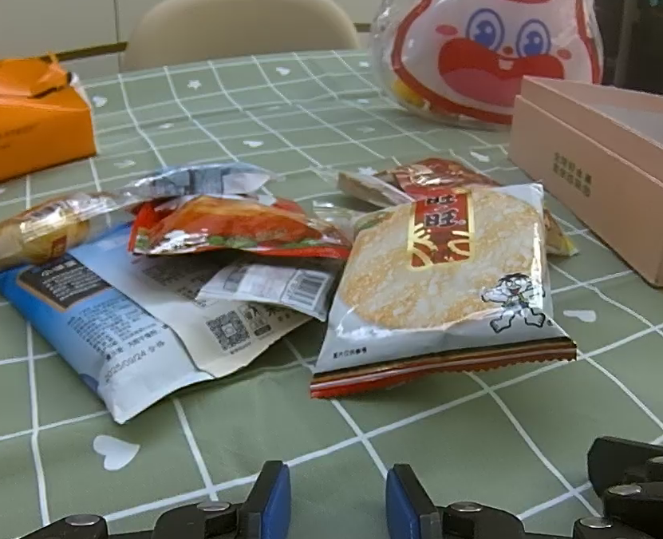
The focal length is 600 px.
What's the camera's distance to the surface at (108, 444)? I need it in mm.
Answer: 177 millimetres
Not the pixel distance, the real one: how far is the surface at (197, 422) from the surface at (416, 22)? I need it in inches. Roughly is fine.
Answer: 16 inches
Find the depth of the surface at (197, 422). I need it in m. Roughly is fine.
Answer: 0.19 metres
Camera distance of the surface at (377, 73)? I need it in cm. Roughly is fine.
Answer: 52 centimetres
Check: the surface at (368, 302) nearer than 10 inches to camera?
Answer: Yep
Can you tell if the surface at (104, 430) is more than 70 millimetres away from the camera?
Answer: Yep
